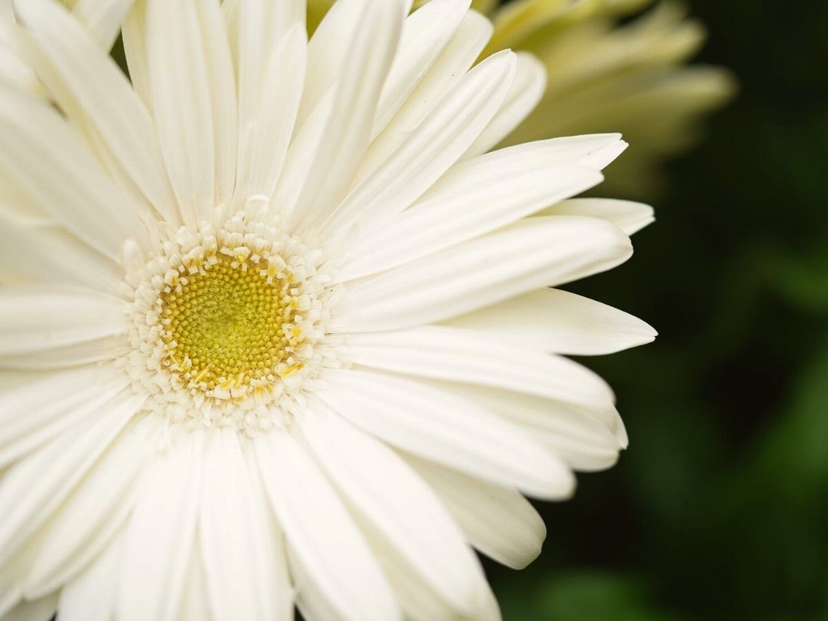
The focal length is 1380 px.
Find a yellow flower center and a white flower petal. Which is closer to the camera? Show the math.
Yellow flower center: pixel (229, 323), depth ≈ 14.8 cm
White flower petal: pixel (484, 273), depth ≈ 12.3 cm
Depths: 12.3 < 14.8
Closer: white flower petal
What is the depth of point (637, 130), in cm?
16.2
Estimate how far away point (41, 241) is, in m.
0.120
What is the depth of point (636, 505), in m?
0.170
